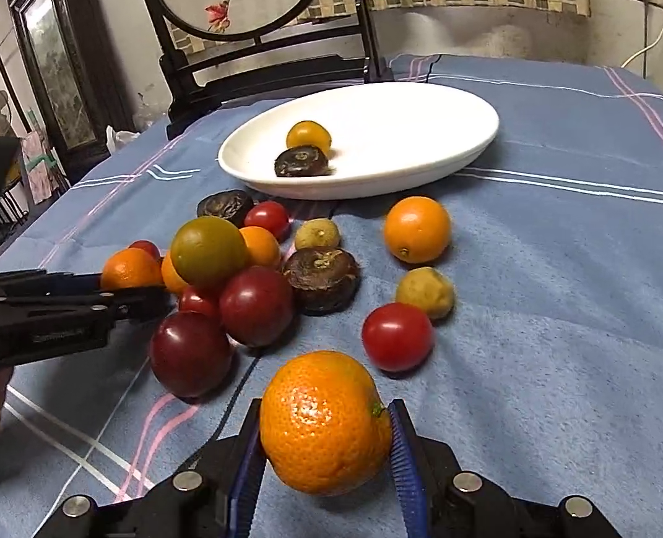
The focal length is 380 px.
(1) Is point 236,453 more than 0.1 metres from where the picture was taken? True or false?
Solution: False
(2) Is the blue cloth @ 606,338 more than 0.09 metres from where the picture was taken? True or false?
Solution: True
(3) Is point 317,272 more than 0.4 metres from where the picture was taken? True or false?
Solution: False
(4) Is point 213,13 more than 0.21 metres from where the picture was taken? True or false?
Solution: True
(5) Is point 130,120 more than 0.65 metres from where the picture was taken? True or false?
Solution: True
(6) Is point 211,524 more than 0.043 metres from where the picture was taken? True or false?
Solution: True
